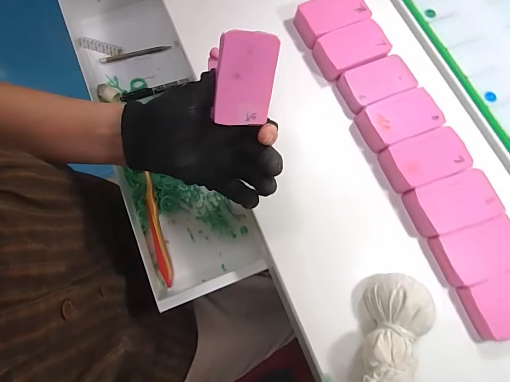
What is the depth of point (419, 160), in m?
0.320
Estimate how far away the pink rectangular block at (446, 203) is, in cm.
32.0
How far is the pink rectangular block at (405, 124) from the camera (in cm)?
34.6
